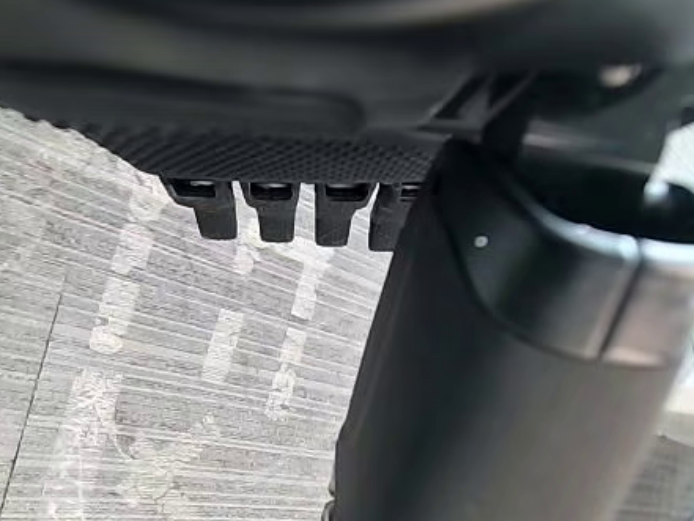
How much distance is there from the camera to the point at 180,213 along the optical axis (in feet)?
2.128

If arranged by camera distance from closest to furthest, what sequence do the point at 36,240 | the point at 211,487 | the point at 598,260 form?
the point at 598,260 < the point at 36,240 < the point at 211,487

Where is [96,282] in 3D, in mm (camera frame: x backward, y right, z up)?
(-570, -311, -27)

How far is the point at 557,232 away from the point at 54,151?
0.630 metres

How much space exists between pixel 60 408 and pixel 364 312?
0.505 m

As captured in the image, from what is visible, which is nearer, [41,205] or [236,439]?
[41,205]

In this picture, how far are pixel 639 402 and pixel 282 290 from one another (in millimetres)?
718

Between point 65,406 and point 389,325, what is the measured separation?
621 mm

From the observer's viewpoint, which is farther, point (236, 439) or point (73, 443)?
point (236, 439)

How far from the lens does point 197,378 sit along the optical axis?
655 millimetres

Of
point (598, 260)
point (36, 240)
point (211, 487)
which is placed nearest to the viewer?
point (598, 260)

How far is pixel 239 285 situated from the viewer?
0.706 m

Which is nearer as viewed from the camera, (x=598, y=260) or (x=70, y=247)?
(x=598, y=260)

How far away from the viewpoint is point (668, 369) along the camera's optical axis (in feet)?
0.153

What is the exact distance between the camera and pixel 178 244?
0.647m

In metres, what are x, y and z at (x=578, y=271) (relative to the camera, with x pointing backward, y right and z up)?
(-0.045, 0.021, -0.001)

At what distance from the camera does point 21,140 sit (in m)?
0.527

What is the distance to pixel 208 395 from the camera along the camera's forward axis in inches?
26.15

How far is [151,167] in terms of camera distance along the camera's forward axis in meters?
0.084

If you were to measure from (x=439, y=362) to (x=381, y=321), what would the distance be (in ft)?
0.046

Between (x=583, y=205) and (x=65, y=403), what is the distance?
640 mm

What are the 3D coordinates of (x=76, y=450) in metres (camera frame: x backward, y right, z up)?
(-0.553, -0.343, -0.240)

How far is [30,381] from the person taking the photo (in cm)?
51.3
